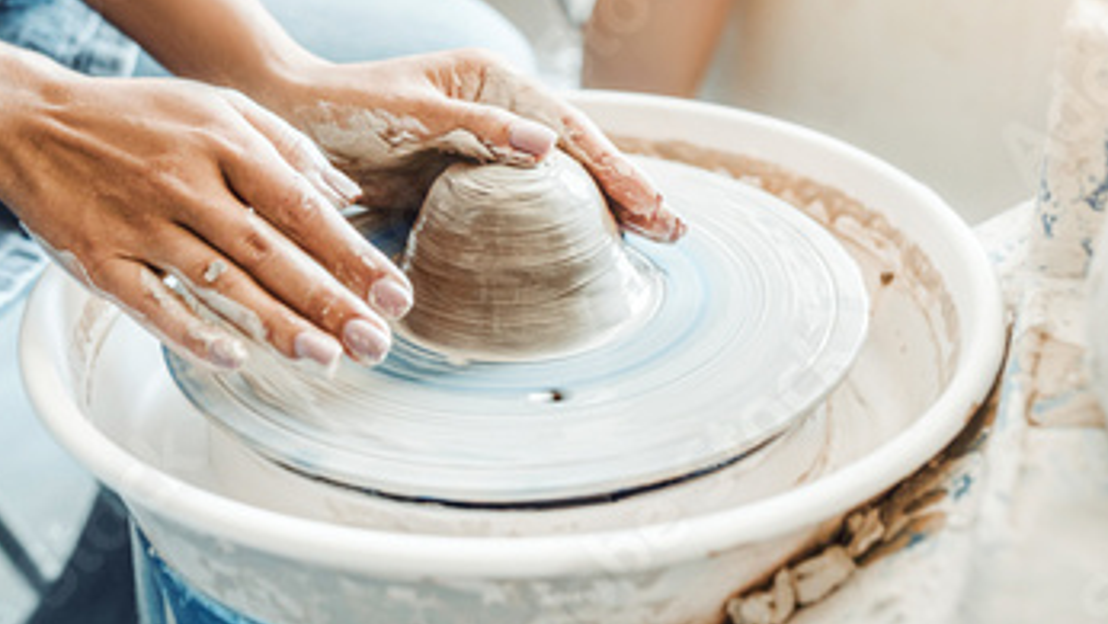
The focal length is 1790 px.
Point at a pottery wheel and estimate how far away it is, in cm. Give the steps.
Position in the image: (584, 404)
Endpoints: (264, 456), (866, 302)
Size in the image = √((866 - 264)² + (456 - 302)²) = 621 px
Actual size ≈ 27.0 cm
Distance from the camera = focal length × actual size / size in the image = 1790 × 27.0 / 621 = 77.8 cm
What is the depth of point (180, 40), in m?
0.98
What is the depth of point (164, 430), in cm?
86.6
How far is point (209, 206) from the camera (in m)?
0.75
